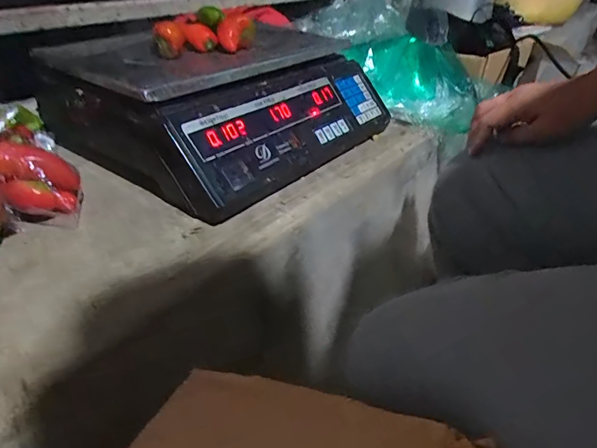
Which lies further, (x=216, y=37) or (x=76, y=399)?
(x=216, y=37)

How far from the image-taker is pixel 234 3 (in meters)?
0.784

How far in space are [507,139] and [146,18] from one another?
51.1cm

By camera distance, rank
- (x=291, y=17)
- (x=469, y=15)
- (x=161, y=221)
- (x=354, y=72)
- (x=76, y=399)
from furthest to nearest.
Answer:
(x=469, y=15) > (x=291, y=17) > (x=354, y=72) > (x=161, y=221) > (x=76, y=399)

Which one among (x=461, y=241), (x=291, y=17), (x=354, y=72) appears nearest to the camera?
(x=461, y=241)

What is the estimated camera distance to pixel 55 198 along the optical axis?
1.272 feet

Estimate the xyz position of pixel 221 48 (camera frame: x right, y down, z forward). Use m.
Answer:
(-0.090, -0.204, 0.500)

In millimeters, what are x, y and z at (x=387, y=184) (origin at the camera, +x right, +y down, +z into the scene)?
(116, -51, 555)

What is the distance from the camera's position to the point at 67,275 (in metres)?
0.339

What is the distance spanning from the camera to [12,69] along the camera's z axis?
20.22 inches

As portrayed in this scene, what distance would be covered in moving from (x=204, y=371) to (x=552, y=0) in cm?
156.0

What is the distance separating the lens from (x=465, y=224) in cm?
44.6

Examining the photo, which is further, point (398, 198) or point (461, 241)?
point (398, 198)

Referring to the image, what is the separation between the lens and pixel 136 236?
1.247 ft

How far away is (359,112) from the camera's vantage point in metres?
0.565

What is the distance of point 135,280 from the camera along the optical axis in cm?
33.4

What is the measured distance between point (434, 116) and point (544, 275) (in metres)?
0.372

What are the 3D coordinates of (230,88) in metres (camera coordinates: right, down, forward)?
(-0.071, -0.140, 0.443)

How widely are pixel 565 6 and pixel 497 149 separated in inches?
49.92

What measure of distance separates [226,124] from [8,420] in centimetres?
28.8

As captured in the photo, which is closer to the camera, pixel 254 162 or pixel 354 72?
pixel 254 162

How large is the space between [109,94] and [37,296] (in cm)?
19.7

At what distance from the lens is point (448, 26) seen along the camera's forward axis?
2.336ft
